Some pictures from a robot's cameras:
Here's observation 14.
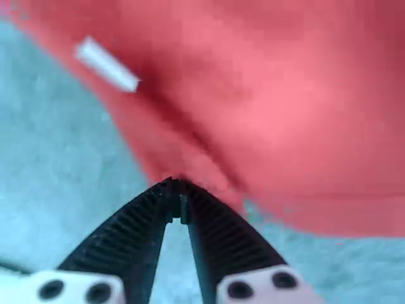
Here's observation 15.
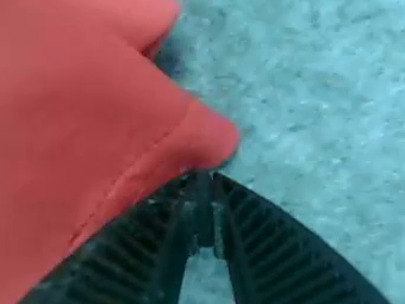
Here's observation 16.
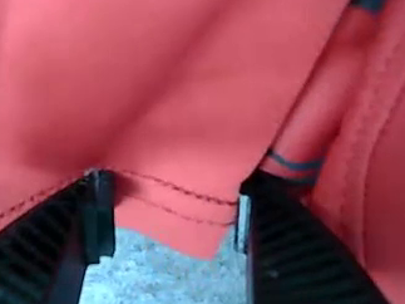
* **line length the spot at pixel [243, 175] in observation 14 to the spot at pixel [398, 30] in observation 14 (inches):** 3.0
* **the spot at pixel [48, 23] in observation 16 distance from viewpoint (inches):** 3.9
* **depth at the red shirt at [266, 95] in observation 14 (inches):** 4.3
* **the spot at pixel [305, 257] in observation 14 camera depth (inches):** 6.2
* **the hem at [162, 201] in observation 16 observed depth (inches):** 4.8
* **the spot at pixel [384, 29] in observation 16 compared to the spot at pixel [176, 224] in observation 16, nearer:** spot at pixel [384, 29] in observation 16
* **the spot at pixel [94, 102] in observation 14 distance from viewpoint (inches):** 4.6
